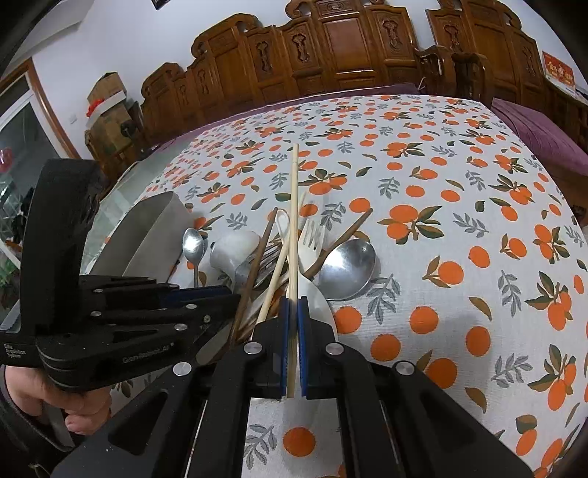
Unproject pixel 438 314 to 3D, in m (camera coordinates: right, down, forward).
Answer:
(0.099, 0.045, 0.127)

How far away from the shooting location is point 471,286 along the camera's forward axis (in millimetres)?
127

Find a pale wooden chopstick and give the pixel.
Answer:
[293, 228]

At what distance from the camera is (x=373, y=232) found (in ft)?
0.617

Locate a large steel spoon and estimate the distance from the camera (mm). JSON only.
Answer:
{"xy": [347, 267], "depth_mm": 148}

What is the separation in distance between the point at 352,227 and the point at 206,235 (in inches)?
6.75

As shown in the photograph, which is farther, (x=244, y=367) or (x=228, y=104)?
(x=228, y=104)

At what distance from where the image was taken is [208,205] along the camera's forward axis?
30.6 cm

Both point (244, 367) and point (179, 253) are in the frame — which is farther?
point (179, 253)

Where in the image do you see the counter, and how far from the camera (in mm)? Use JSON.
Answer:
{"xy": [459, 239], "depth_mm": 154}

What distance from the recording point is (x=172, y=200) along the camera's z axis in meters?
0.240

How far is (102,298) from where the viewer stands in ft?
0.359

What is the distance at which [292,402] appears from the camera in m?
0.121

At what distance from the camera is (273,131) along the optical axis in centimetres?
42.4

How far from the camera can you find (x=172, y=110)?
1.342 meters

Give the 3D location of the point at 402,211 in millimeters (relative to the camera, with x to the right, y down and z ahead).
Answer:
(103, -35, 193)

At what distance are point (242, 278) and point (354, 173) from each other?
6.85 inches

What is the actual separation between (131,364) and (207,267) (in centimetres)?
16.0

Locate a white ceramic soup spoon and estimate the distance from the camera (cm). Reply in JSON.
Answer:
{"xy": [233, 250], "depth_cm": 19.5}

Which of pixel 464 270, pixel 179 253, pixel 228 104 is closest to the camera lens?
pixel 464 270

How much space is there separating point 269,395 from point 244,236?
0.509 feet
